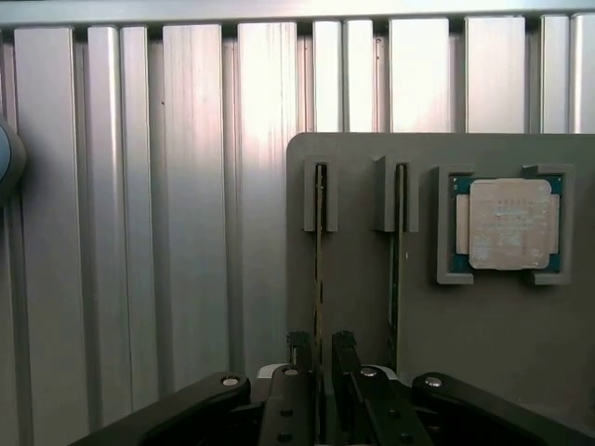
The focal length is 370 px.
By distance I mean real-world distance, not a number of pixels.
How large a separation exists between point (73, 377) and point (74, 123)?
0.139m

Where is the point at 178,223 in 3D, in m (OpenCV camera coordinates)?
(-0.063, -0.002, 0.196)

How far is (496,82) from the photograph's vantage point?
190 mm

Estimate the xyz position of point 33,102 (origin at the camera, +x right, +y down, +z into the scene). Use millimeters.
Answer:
(-142, -67, 195)

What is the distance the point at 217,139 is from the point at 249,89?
1.24 inches

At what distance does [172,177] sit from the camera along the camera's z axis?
195 millimetres

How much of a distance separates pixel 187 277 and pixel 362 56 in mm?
150

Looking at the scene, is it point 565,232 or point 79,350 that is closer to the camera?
point 565,232

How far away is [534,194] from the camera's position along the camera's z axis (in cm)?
17.1

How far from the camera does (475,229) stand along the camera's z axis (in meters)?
0.172

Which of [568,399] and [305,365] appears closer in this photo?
[305,365]

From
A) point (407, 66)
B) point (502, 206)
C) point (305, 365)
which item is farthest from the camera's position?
point (407, 66)

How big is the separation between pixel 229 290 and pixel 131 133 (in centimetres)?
9.9

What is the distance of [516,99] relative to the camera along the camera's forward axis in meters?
0.190

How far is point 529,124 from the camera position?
0.630ft

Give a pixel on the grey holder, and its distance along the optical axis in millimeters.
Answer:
(357, 298), 188 millimeters

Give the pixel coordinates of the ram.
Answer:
(319,266)

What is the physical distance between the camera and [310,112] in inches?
7.67

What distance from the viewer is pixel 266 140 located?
193 mm
